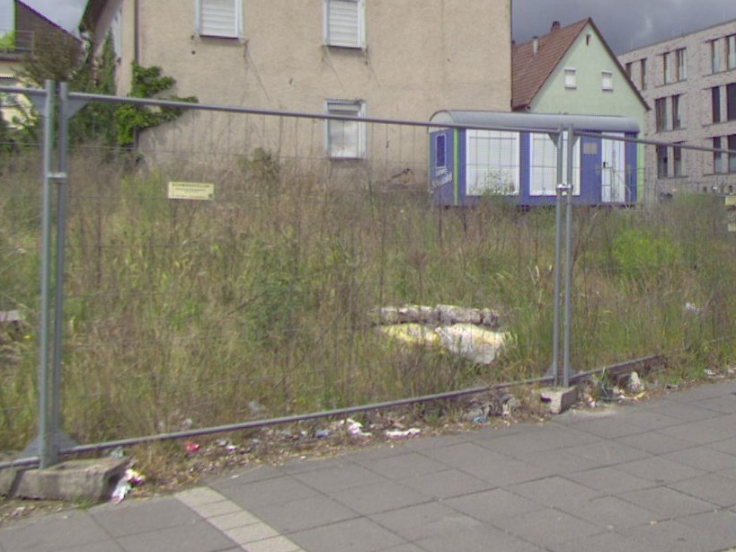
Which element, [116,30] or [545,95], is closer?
[116,30]

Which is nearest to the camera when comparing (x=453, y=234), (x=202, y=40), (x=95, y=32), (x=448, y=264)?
(x=448, y=264)

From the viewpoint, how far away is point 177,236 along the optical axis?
10033 mm

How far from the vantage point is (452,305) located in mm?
7757

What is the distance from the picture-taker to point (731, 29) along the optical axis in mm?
56726

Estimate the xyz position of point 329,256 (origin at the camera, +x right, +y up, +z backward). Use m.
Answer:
(-0.35, 0.19, -8.74)

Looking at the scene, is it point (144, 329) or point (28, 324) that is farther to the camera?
point (144, 329)

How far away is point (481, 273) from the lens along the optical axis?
999 centimetres

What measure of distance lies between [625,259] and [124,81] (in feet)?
61.4

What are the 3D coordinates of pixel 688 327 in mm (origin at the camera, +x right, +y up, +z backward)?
(2895, -464, -7840)

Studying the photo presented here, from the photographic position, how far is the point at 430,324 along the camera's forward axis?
6.90m

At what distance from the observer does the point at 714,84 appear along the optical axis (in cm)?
5887

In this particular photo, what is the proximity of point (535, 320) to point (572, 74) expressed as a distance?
139ft

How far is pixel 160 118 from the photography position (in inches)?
890

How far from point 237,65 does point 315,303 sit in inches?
669

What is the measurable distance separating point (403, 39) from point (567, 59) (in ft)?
79.2

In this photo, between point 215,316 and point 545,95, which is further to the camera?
point 545,95

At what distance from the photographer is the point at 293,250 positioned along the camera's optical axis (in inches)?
336

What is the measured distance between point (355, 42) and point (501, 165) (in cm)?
537

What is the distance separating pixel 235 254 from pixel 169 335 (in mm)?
2065

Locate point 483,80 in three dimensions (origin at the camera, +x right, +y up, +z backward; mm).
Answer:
(3382, 5529, -25759)

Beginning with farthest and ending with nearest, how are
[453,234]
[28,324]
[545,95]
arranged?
[545,95], [453,234], [28,324]

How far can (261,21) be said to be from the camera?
23.4m
